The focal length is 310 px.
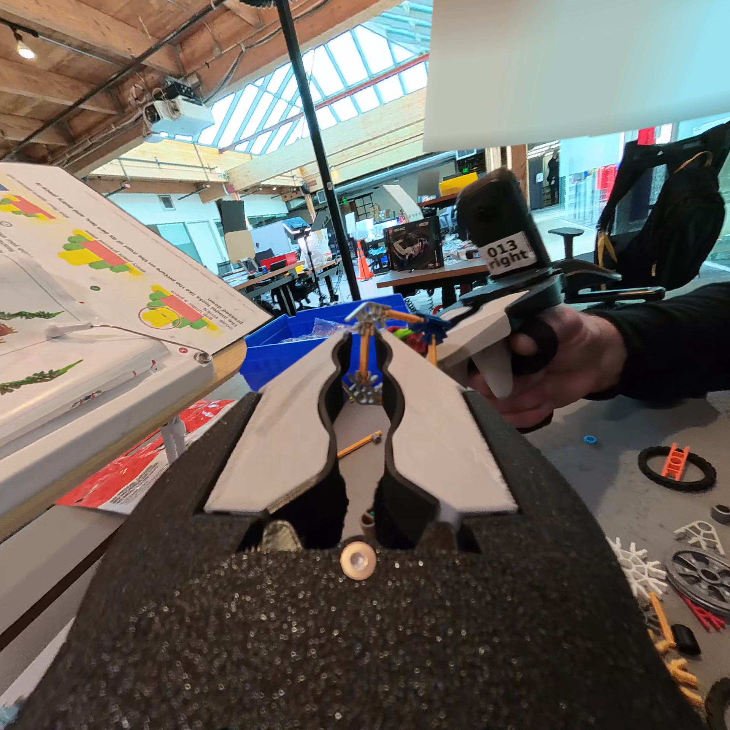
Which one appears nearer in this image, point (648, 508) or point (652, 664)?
point (652, 664)

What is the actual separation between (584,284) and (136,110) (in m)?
6.150

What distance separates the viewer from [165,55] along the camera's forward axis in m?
3.603

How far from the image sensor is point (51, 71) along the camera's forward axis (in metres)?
3.575

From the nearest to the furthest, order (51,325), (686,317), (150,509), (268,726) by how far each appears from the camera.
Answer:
(268,726) < (150,509) < (51,325) < (686,317)

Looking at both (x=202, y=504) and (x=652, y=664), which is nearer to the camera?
(x=652, y=664)

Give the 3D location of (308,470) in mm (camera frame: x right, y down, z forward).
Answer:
(-13, 24, 71)

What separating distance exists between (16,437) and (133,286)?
0.530 feet

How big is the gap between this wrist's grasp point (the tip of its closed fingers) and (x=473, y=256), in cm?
174.0

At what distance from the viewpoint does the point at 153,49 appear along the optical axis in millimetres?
3008

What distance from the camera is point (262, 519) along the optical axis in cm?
6.2

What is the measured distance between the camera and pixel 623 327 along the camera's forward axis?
27.3 centimetres

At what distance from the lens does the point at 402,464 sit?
7.2 cm

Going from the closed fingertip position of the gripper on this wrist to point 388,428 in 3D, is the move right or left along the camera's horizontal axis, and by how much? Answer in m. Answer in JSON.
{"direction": "right", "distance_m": 0.029}

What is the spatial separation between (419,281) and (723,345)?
4.881 feet

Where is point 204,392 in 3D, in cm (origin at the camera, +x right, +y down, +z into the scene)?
(-12.6, 2.2, 24.2)

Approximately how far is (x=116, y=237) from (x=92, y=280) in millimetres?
75

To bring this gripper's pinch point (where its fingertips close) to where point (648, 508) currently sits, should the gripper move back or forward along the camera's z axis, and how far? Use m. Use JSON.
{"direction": "forward", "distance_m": 0.076}

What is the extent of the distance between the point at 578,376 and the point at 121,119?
21.171ft

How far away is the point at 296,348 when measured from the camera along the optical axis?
48.8cm

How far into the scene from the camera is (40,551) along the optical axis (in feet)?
1.118

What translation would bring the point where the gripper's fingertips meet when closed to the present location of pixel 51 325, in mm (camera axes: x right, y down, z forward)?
(-207, -11, 50)

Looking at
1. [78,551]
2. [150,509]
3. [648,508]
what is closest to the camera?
[150,509]

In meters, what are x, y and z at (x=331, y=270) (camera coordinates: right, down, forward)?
(-0.402, -1.146, 3.699)

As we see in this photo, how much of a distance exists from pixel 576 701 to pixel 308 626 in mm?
35

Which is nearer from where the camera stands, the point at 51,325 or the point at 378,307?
the point at 378,307

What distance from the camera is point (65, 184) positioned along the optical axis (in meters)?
0.314
